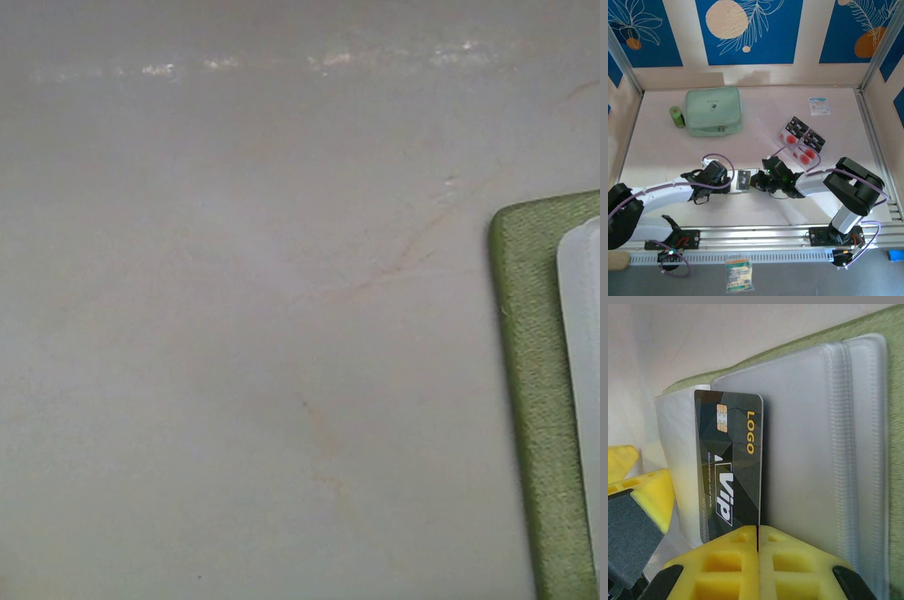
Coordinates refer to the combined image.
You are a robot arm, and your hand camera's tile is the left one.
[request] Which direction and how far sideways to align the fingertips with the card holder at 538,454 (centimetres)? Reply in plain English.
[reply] Lining my fingers up with the card holder at 538,454 takes a sideways move of 3.8 centimetres to the right.
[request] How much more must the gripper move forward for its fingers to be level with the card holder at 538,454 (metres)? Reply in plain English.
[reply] Moving straight along its axis, the tool tip reaches the level of the card holder at 538,454 after 0.013 metres.
